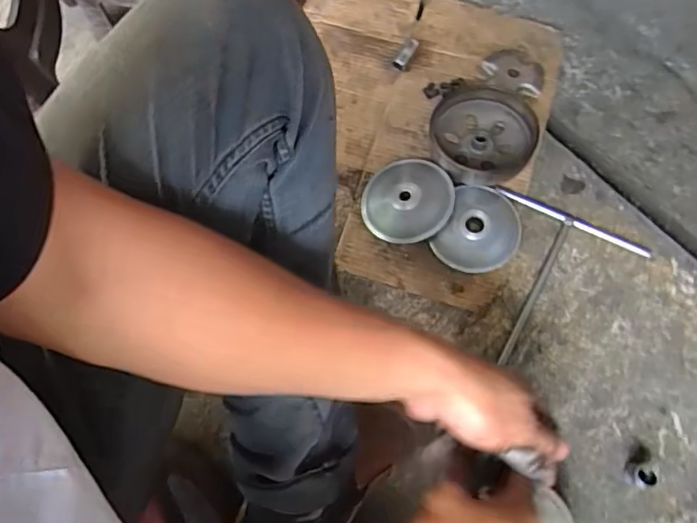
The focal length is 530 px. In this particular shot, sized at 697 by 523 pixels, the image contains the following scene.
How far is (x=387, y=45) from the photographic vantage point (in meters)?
0.761

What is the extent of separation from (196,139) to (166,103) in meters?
0.026

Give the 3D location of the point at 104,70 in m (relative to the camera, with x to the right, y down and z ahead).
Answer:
(-0.145, -0.114, 0.313)

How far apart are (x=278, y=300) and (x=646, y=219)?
0.547 m

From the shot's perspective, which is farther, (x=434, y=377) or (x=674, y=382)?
(x=674, y=382)

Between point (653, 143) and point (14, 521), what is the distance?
0.775 metres

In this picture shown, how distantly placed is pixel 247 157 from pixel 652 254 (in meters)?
0.539

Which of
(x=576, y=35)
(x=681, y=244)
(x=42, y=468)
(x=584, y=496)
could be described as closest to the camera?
(x=42, y=468)

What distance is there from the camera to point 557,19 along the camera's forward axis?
79.9cm

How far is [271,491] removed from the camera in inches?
17.70

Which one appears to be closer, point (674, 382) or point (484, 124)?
point (674, 382)

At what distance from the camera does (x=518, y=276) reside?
0.654 meters

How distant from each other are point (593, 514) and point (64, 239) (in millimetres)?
591

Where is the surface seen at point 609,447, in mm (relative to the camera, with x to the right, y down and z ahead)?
(289, 205, 596)

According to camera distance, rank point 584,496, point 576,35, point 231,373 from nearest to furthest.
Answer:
point 231,373
point 584,496
point 576,35

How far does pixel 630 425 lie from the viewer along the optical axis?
0.599 metres

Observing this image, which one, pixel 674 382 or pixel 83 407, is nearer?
pixel 83 407

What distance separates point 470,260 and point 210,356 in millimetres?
403

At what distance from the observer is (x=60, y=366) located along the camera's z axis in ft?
1.071

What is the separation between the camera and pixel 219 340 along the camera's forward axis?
29.9 cm

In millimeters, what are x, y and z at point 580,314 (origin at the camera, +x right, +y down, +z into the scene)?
(273, 63, 635)

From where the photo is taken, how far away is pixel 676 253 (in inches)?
25.48

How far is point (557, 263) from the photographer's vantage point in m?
0.653
